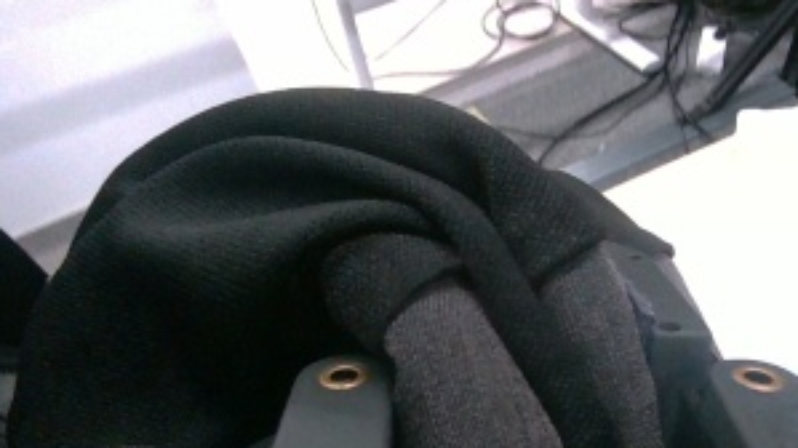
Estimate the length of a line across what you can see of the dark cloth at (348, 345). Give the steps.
True size: about 9.4 cm
Endpoints: (50, 284), (654, 409)
Size in pixels = sqrt((654 - 50)^2 + (409 - 284)^2) = 617 px
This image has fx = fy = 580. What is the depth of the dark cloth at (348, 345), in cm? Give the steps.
Depth = focal length * true size / size in pixels = 580 * 9.4 / 617 = 8.8 cm
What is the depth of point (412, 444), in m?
0.071
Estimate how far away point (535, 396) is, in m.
0.075
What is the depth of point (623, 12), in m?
1.879
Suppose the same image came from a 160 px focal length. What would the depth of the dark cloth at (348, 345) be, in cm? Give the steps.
Depth = focal length * true size / size in pixels = 160 * 9.4 / 617 = 2.4 cm
